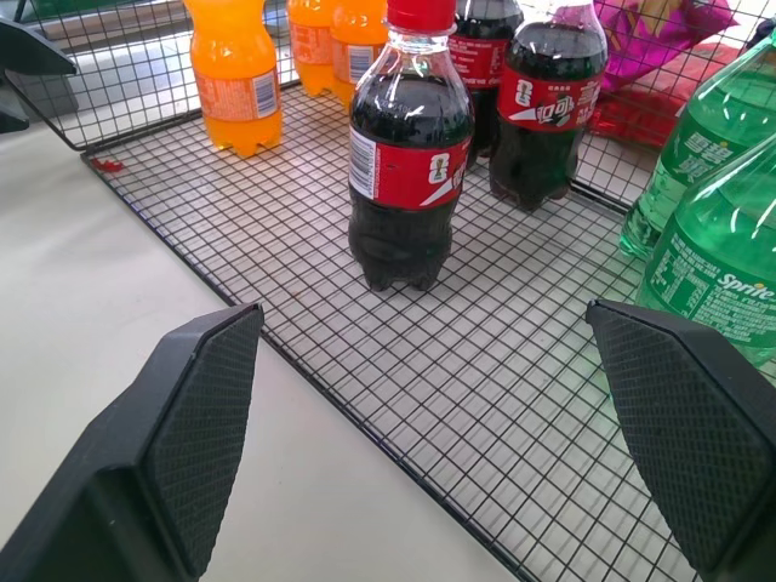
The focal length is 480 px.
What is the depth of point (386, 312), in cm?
28.0
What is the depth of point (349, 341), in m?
0.264
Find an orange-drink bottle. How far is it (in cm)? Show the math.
Pixel: (233, 49)
Edge pixels: (197, 80), (275, 71)
Span in pixels = sqrt((275 - 197)^2 + (80 - 71)^2) = 79 px
Actual span ≈ 5.7 cm
Distance from the camera = focal length * actual span / span in pixels = 480 * 5.7 / 79 = 34.6 cm
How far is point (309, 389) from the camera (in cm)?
24.0
